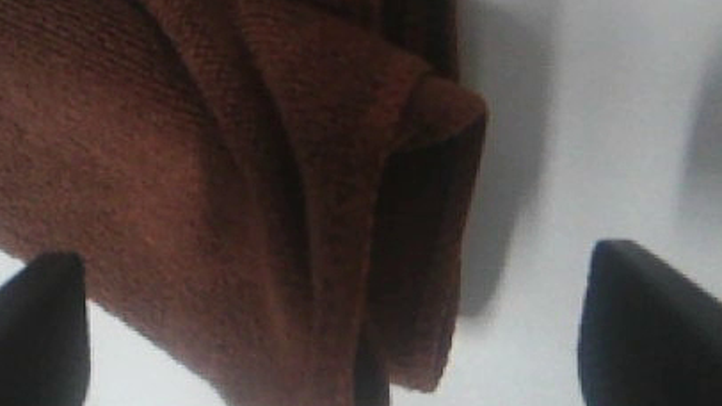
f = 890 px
**Question:** Estimate the camera's range to the towel seen at (123, 22). Report lengths in inches. Answer in JSON.
**Answer:** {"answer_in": 5.5}

**Question:** How do I reposition the tool tip sideways and up or down so it's aimed at the towel seen at (123, 22) (inches)? Answer in JSON. Count left and down as positive.
**Answer:** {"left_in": 1.2, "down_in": -1.2}

